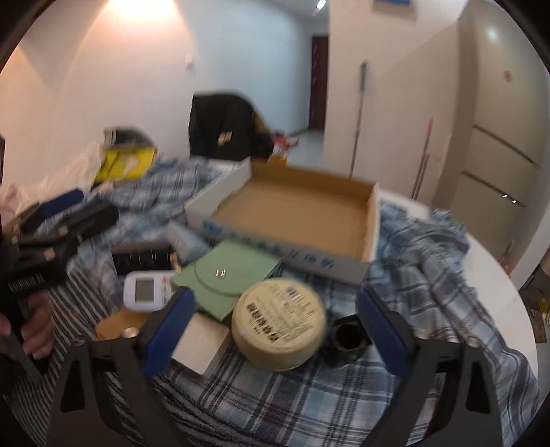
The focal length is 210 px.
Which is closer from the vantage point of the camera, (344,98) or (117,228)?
(117,228)

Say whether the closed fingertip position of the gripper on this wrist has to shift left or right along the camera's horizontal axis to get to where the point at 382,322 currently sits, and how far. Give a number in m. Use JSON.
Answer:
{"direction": "right", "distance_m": 0.046}

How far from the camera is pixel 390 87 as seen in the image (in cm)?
102.4

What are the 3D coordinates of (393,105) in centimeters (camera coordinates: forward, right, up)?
(108.4, 80.7, 84.2)

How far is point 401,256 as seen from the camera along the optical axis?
240 millimetres

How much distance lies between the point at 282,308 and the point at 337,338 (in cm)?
5.2

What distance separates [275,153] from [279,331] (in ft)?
7.606

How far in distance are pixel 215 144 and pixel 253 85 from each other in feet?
5.147

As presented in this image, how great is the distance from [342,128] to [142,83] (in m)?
1.658

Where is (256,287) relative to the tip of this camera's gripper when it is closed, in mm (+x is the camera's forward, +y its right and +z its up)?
(34, -15, -9)

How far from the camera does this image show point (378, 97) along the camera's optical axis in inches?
43.66

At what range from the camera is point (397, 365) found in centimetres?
6.0

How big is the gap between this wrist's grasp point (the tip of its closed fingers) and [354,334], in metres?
0.079

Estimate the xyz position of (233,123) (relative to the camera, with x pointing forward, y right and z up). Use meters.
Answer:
(1.309, -0.279, 0.734)

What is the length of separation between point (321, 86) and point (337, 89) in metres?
2.877

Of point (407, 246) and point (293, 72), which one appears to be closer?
point (407, 246)

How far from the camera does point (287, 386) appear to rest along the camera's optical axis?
0.447ft

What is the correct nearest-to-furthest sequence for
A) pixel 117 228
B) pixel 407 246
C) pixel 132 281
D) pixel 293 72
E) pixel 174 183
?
pixel 132 281, pixel 407 246, pixel 117 228, pixel 174 183, pixel 293 72

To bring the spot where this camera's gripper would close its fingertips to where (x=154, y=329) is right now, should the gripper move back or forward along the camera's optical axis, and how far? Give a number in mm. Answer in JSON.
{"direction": "back", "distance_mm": 61}

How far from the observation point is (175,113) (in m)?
1.599

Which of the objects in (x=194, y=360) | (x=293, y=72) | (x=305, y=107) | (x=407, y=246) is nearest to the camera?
(x=194, y=360)

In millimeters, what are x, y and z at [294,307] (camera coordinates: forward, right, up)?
(149, 15, -58)

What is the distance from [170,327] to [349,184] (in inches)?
13.09

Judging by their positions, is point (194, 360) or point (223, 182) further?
point (223, 182)

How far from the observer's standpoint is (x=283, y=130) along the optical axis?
333.5 cm

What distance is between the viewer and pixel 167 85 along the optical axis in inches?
54.34

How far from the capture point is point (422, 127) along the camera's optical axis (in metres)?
1.041
